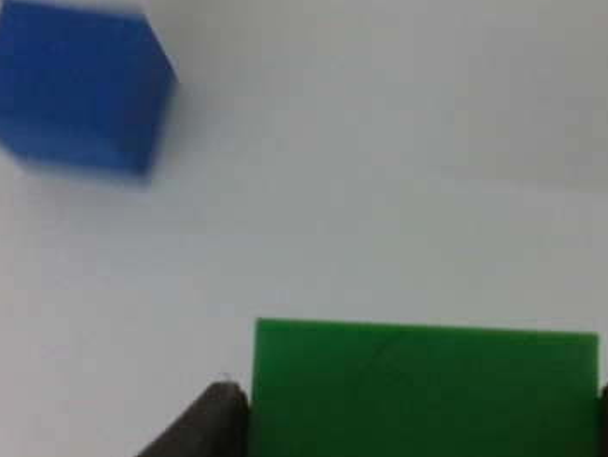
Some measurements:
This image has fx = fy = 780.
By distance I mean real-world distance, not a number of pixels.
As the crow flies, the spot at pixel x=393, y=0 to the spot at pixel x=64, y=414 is 0.208 meters.
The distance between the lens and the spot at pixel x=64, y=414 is 0.282 meters.
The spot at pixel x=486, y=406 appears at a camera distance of 0.103 meters.
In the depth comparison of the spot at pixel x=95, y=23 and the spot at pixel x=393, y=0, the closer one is the spot at pixel x=95, y=23.
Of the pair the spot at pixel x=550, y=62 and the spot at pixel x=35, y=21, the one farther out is the spot at pixel x=550, y=62.
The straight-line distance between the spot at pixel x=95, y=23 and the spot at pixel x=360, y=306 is 0.136 meters.
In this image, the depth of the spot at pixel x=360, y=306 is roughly 0.289 meters.
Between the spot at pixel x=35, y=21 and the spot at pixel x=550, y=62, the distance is 0.197 meters.
